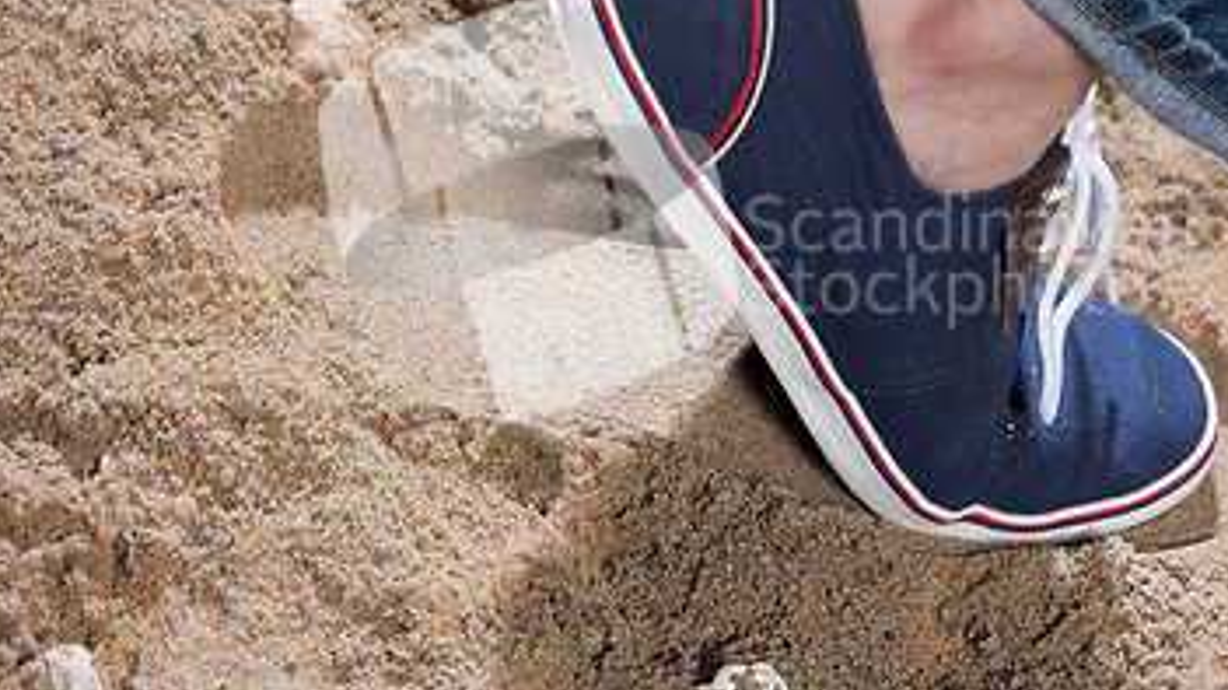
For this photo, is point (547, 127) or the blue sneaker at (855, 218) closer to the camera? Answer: the blue sneaker at (855, 218)
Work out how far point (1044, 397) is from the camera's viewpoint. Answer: 49.2 cm
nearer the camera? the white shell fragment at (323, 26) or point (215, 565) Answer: point (215, 565)
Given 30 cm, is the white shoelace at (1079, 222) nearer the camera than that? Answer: nope
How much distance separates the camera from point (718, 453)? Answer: 49.3 cm
